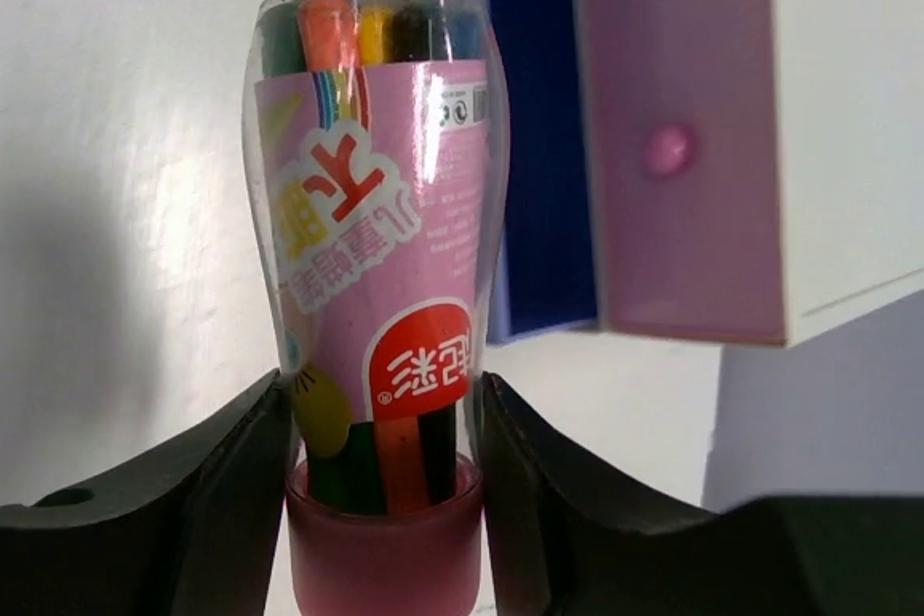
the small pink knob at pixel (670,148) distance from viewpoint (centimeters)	24
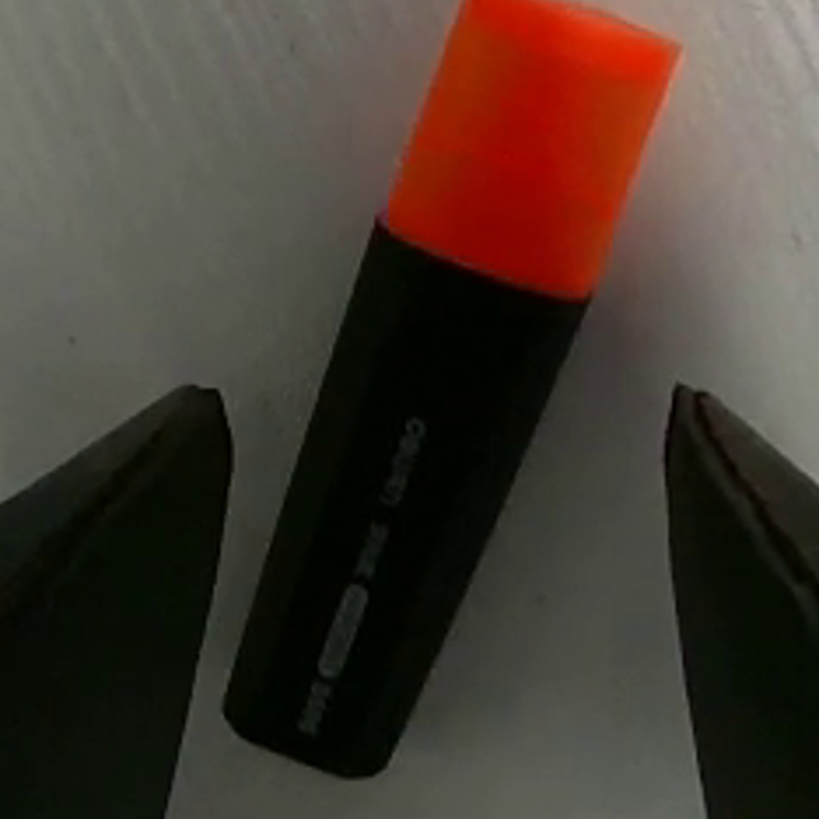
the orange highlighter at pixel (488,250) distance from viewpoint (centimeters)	16
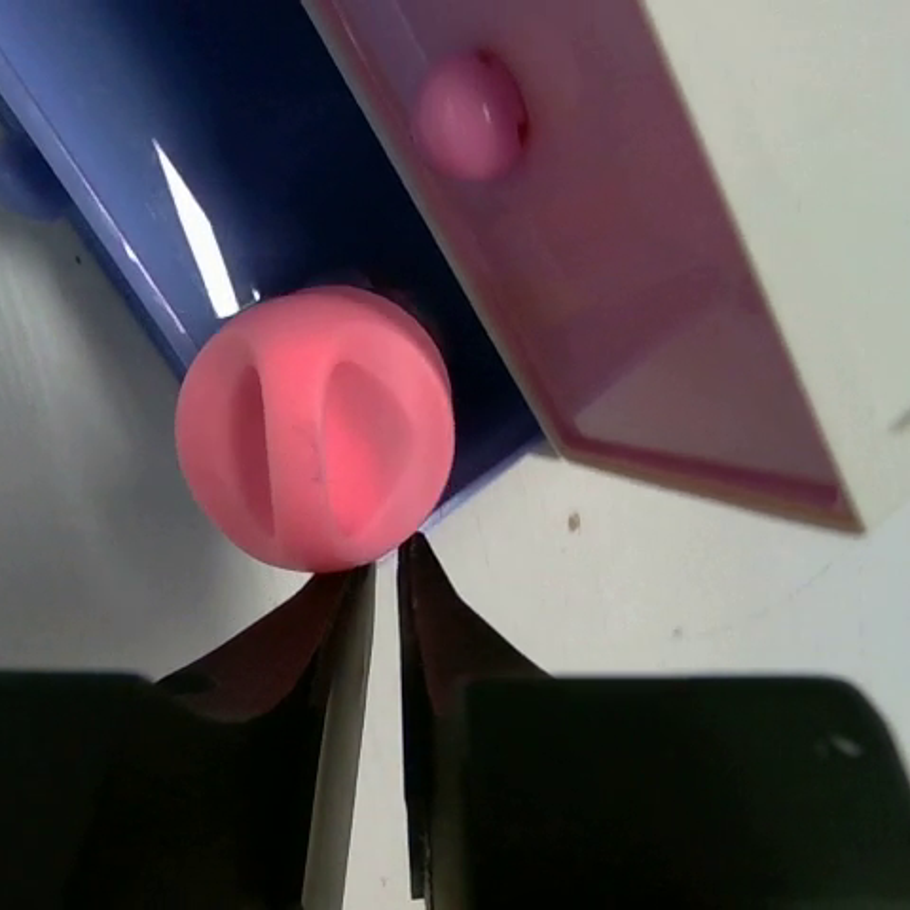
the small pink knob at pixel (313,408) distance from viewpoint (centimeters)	10
